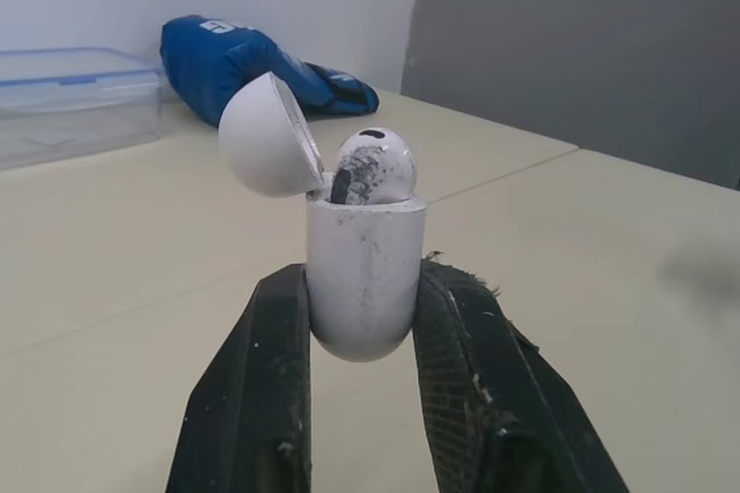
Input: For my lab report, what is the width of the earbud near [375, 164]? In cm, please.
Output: 1.2
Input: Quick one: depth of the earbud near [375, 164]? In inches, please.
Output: 3.2
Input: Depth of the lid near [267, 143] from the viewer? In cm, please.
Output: 8.2
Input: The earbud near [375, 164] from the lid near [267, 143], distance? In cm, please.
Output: 1.7
